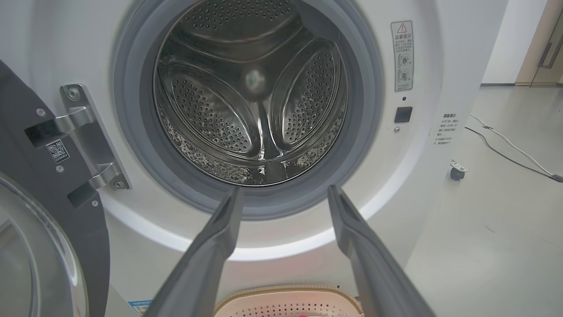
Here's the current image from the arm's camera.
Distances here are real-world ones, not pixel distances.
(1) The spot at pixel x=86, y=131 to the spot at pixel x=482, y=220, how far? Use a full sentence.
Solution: Between the spot at pixel x=86, y=131 and the spot at pixel x=482, y=220, the distance is 46.9 in.
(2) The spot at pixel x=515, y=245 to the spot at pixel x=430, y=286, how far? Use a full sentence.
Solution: Between the spot at pixel x=515, y=245 and the spot at pixel x=430, y=286, the distance is 17.7 in.
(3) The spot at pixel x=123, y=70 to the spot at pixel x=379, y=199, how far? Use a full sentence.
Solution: Between the spot at pixel x=123, y=70 and the spot at pixel x=379, y=199, the distance is 14.6 in.
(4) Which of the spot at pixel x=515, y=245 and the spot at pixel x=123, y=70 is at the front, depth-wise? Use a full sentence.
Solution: Looking at the spot at pixel x=515, y=245 and the spot at pixel x=123, y=70, what sits nearer the lens is the spot at pixel x=123, y=70.
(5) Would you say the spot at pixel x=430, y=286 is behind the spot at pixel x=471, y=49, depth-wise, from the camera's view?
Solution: yes
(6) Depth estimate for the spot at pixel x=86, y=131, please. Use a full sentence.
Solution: The spot at pixel x=86, y=131 is at a depth of 9.4 in.
